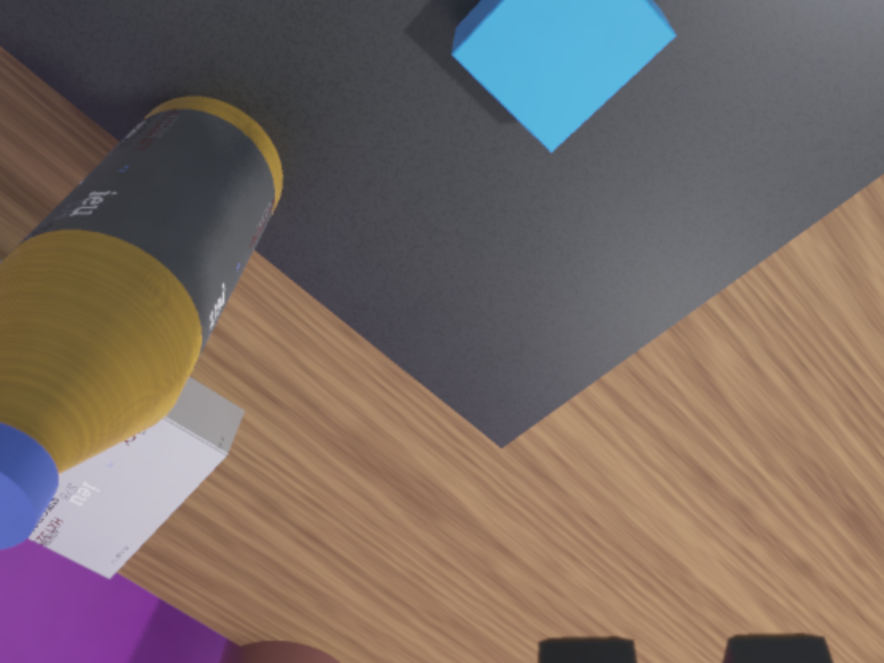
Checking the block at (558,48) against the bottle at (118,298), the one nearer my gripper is the bottle.
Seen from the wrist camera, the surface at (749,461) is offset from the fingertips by 109 mm to the right.
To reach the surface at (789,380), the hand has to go right.
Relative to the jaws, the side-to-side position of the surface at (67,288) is 136 mm to the left.
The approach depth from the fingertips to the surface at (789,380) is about 255 mm.
